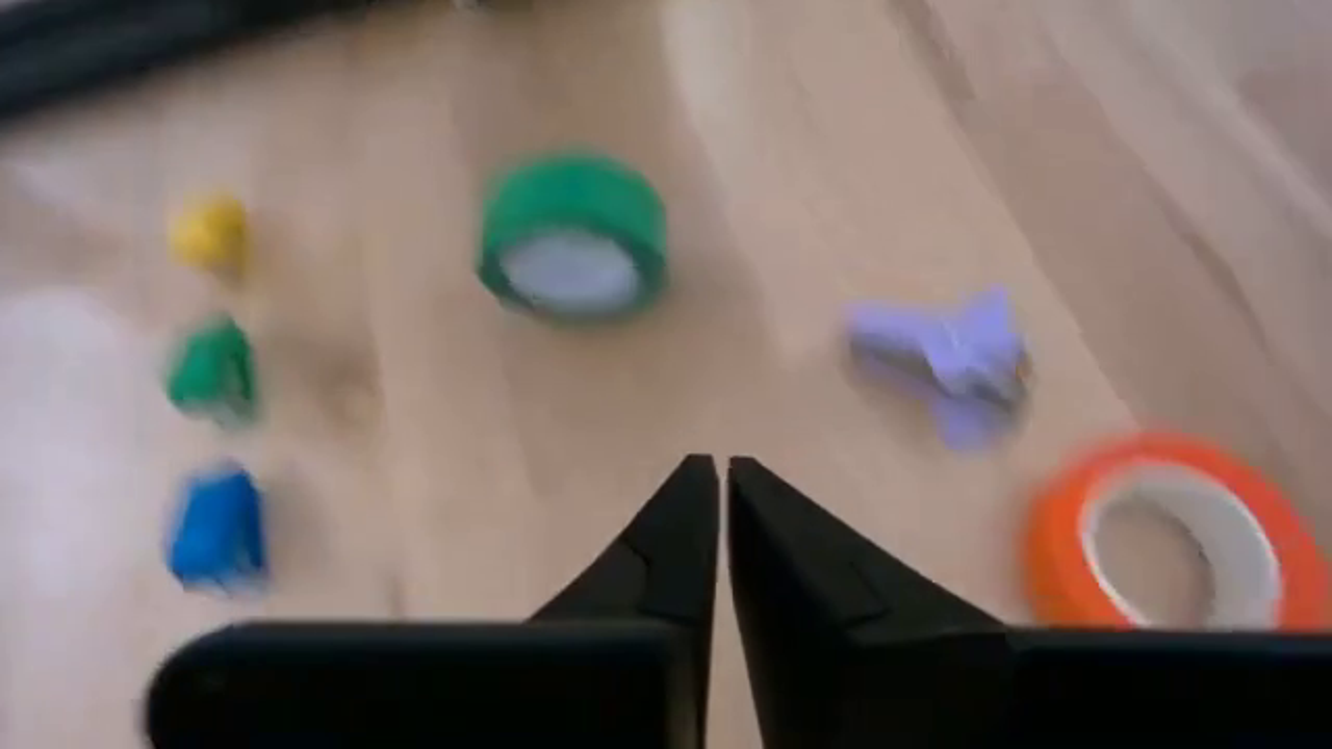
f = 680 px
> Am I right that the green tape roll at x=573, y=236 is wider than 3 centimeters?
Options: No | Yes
Yes
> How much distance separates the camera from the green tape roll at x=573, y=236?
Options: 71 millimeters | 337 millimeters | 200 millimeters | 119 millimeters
200 millimeters
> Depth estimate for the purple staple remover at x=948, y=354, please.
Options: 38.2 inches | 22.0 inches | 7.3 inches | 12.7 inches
7.3 inches
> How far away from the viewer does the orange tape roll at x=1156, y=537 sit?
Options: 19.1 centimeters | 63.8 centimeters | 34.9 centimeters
19.1 centimeters
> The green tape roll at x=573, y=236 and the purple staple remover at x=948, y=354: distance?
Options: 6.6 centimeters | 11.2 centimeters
11.2 centimeters
